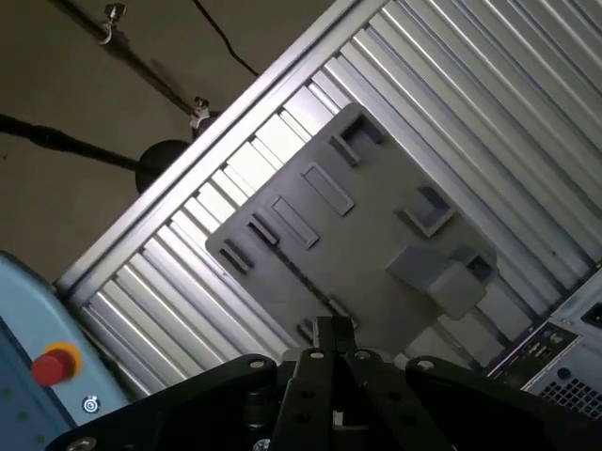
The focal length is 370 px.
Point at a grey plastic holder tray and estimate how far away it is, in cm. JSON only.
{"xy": [350, 232], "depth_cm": 36.6}
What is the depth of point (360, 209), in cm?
36.6
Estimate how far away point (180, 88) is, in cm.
114.7
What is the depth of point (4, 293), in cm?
33.3
